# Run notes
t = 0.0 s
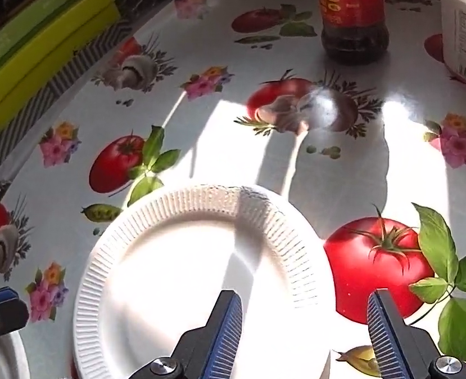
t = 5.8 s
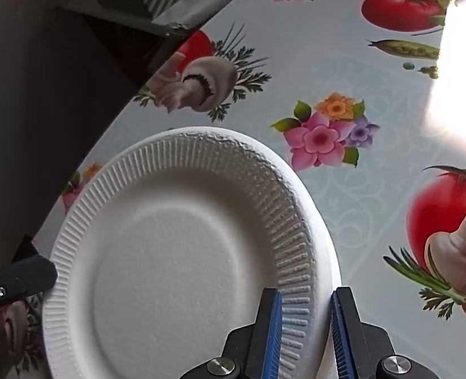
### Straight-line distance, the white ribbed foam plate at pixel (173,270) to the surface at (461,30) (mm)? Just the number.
244

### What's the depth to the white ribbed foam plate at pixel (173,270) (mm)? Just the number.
167

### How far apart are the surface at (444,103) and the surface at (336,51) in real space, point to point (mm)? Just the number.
87

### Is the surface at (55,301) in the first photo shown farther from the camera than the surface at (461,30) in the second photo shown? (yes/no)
yes

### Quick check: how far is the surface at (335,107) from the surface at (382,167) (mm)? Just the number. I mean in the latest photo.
52

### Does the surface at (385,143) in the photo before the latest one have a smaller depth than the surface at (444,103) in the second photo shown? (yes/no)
no

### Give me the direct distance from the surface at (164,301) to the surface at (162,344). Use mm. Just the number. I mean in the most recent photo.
21

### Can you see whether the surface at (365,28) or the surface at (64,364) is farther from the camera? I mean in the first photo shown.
surface at (365,28)

